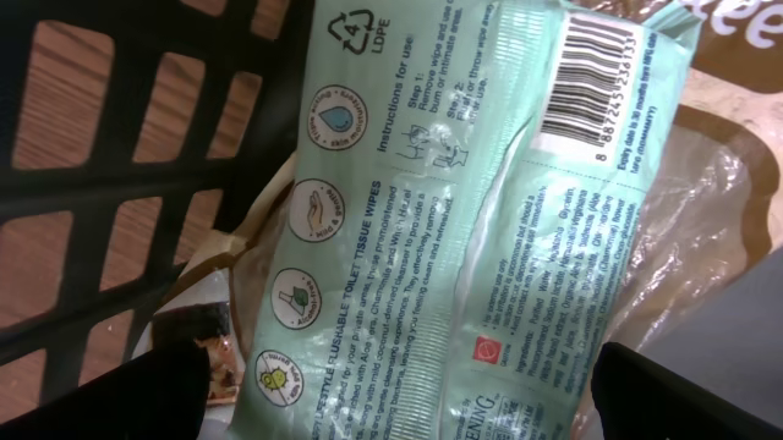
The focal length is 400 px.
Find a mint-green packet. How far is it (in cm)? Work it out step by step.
Position in the image: (491, 105)
Endpoints: (294, 189), (627, 257)
Span in pixels = sqrt((627 - 294)**2 + (257 - 189)**2) = 340 px
Physical span ~ 6.7 cm
Depth = focal length * physical span / span in pixels = 400 * 6.7 / 340 = 7.9 cm
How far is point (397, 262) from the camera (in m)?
0.077
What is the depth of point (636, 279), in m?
0.098
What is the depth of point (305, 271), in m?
0.079
